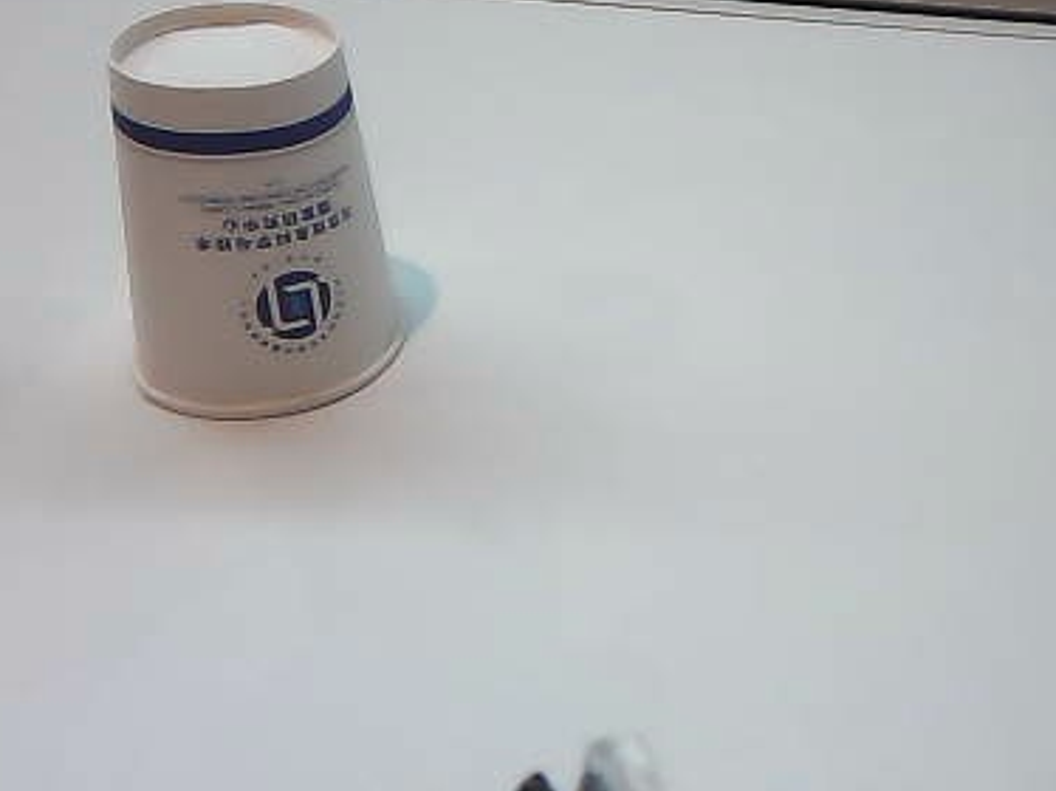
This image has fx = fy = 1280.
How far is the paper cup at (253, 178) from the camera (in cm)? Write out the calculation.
Actual span ≈ 10.4 cm
Edge pixels: (238, 5), (275, 413)
Span in pixels = √((275 - 238)² + (413 - 5)²) = 410 px
Depth = focal length · actual span / span in pixels = 1280 · 10.4 / 410 = 32.5 cm
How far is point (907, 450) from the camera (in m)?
0.333
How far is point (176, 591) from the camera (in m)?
0.279
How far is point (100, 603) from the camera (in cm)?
27.4
